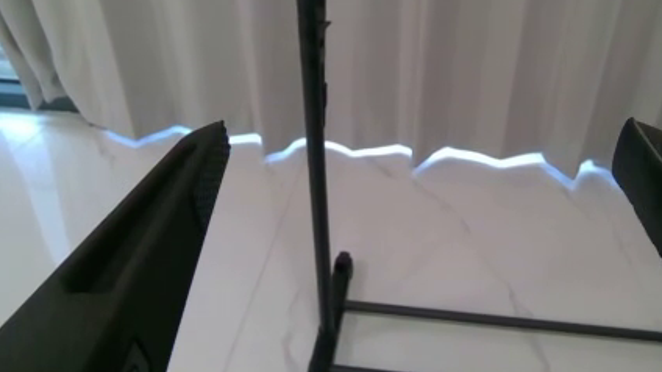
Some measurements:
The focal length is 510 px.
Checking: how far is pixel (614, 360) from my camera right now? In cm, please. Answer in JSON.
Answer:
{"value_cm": 88.8}
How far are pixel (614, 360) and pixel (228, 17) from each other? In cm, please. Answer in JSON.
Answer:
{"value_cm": 114.4}
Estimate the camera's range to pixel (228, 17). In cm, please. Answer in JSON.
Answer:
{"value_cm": 129.2}
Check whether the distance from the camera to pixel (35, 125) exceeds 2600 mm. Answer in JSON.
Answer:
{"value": false}
